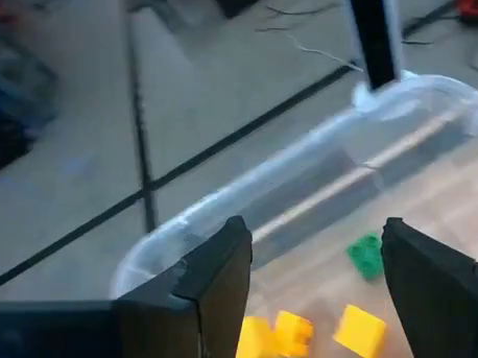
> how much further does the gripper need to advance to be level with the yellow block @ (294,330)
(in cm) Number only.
12.8
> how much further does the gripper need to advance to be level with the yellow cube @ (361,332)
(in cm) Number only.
10.5
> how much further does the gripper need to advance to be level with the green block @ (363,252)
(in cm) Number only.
17.1
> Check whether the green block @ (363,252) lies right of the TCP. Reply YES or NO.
YES.
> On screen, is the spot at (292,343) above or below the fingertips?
Below.
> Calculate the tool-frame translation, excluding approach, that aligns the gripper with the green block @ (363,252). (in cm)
6.0 right; 11.9 down
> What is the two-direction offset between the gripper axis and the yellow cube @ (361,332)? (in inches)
1.8 right; 5.8 down
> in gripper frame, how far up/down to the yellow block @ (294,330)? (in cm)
16.9 down
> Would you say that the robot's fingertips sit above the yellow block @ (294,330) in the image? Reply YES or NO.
YES.
